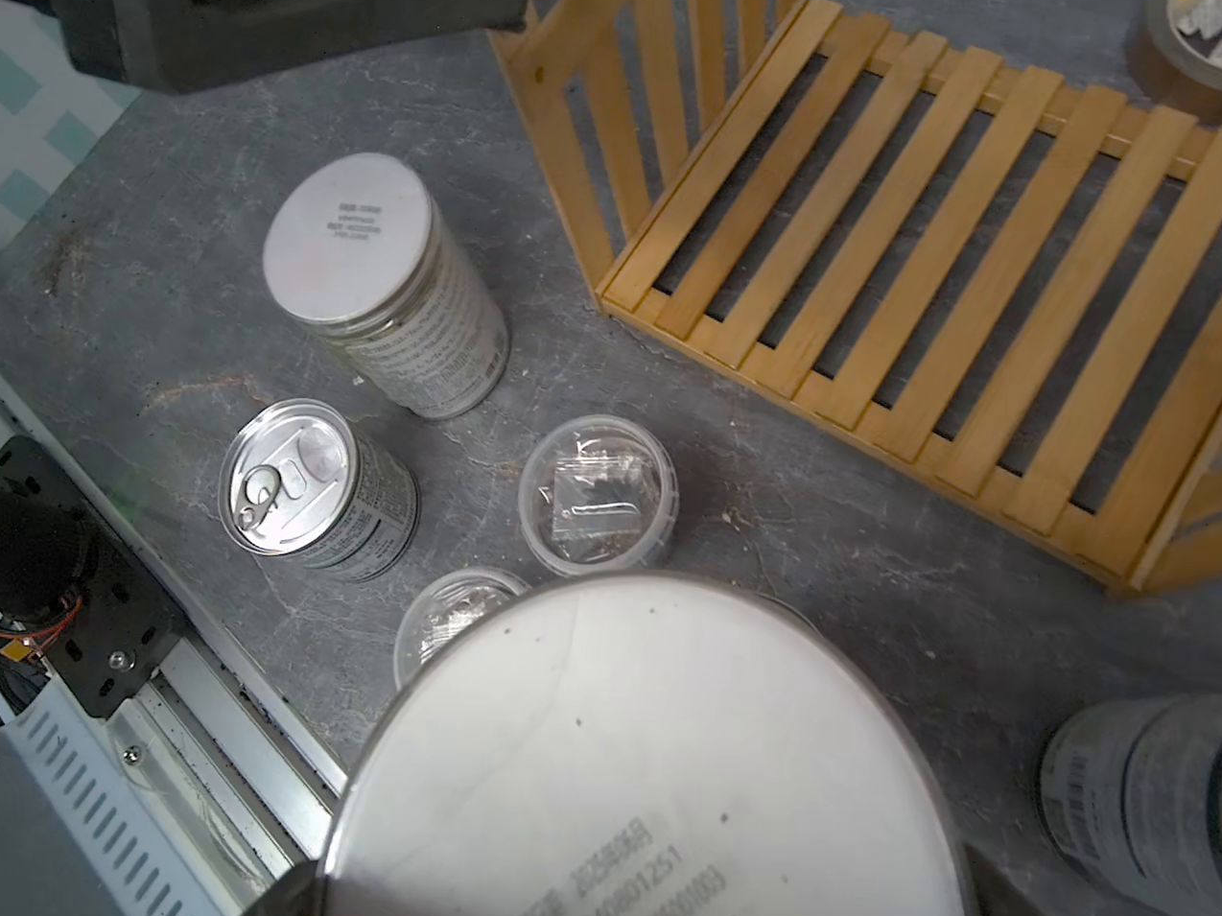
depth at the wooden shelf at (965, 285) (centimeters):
32.8
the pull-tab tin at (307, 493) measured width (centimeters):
6.7
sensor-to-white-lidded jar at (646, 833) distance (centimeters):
8.8
